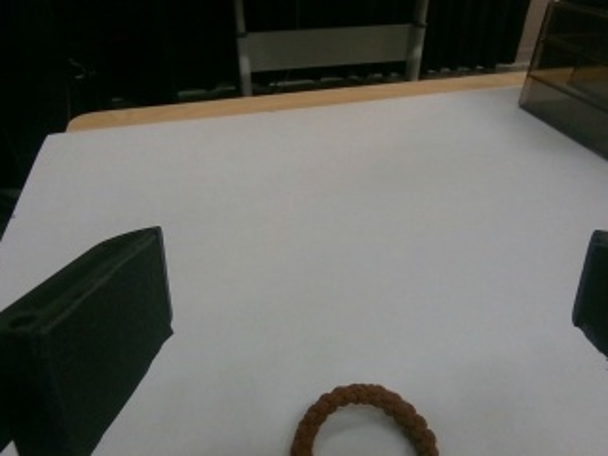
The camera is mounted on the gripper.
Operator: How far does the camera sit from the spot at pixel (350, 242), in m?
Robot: Approximately 0.257 m.
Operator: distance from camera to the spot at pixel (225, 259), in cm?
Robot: Approximately 24.8 cm.
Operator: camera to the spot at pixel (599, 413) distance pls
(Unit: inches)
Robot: Approximately 6.5 in.
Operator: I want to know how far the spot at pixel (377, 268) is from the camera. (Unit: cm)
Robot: Approximately 23.8 cm.
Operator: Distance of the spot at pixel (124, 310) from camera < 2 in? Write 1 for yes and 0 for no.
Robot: 0
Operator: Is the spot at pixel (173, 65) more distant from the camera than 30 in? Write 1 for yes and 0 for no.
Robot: 1
